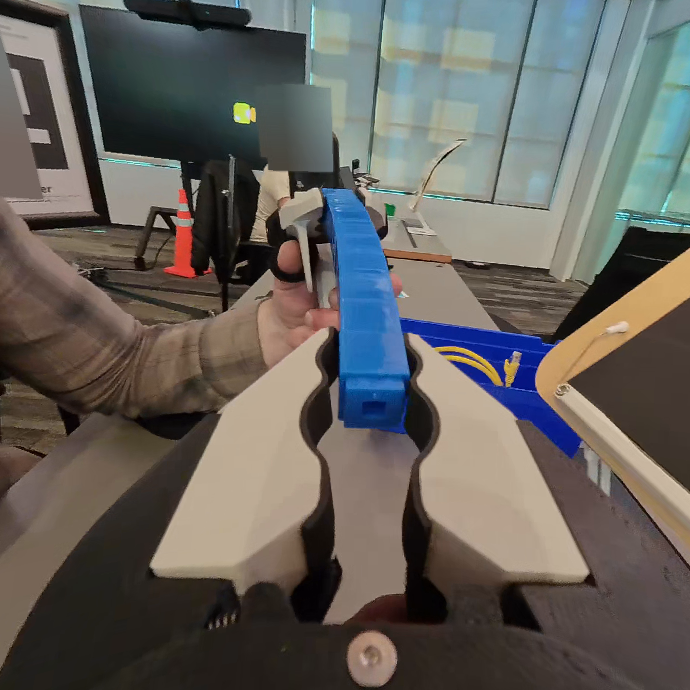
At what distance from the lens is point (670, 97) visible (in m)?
4.283

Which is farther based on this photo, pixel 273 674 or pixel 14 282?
pixel 14 282

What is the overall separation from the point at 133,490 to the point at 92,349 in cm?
43.5

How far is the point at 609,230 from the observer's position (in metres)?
4.645

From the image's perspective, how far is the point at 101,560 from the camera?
64 millimetres

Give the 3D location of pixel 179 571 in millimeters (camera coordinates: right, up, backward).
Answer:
(-25, -35, -62)

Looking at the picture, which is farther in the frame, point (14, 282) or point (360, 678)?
point (14, 282)

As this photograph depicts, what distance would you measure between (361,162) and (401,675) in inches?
212.12

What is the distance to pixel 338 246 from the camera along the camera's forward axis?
180 mm

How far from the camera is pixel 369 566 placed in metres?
0.366

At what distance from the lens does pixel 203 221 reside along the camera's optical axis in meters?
2.367

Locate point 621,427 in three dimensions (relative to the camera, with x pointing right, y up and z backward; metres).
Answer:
(0.203, -0.062, -0.286)

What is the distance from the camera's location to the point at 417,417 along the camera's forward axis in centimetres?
10.3

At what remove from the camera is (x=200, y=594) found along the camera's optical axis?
0.059 meters

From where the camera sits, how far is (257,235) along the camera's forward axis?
8.119 ft

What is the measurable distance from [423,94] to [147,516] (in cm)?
548.5

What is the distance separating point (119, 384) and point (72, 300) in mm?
100

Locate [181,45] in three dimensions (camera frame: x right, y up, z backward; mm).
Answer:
(-1226, 2244, -3415)

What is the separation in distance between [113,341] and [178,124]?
376.0 cm

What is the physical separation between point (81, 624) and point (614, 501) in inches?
22.28
